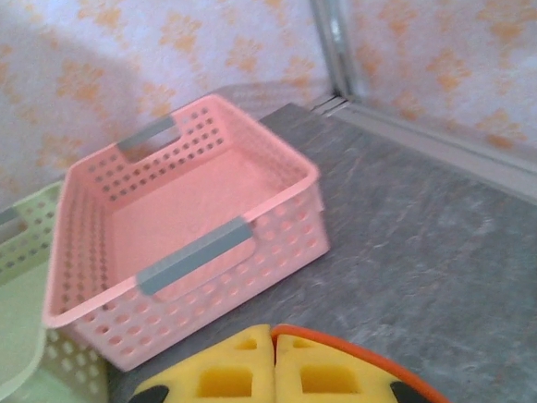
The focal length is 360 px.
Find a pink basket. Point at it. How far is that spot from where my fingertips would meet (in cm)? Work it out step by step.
Where the fingertips would meet: pixel (276, 342), depth ≈ 9.3 cm
Pink basket: pixel (167, 238), depth ≈ 39.9 cm
Forward = object depth - fingertip depth = 39.9 - 9.3 = 30.6 cm
Right of the fingertips ≈ -11.9 cm
Down from the fingertips ≈ -0.1 cm
Straight-line distance = √(forward² + right² + down²) = √(30.6² + (-11.9)² + (-0.1)²) = 32.8 cm
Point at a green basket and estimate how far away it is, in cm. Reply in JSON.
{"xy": [41, 381], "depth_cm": 21.0}
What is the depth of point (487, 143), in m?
0.406
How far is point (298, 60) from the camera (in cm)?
56.2
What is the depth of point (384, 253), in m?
0.288
